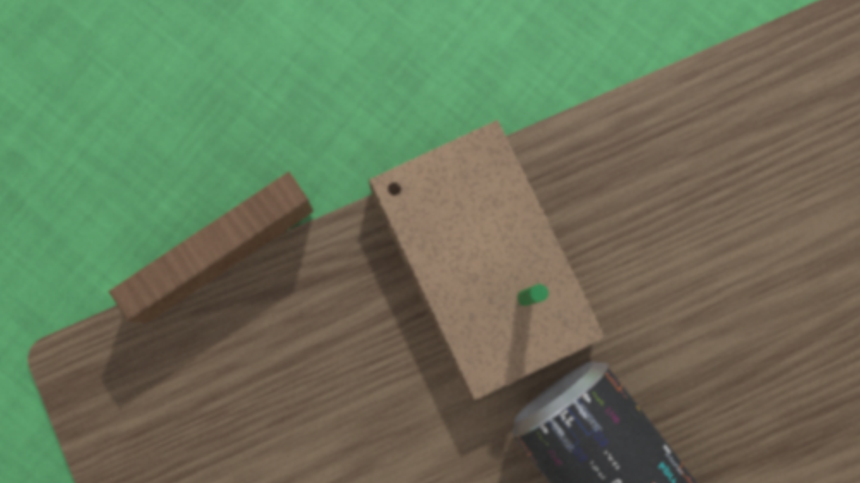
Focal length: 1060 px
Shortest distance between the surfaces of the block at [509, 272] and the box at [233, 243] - 2.9 centimetres
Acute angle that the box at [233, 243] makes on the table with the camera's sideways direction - 34°
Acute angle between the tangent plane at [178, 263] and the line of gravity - 90°
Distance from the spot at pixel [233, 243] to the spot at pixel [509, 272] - 12.6 centimetres
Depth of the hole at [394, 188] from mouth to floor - 0.9 centimetres
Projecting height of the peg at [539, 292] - 4.2 centimetres
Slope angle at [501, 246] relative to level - 0°
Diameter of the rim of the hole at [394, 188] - 0.6 centimetres
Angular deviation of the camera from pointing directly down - 7°
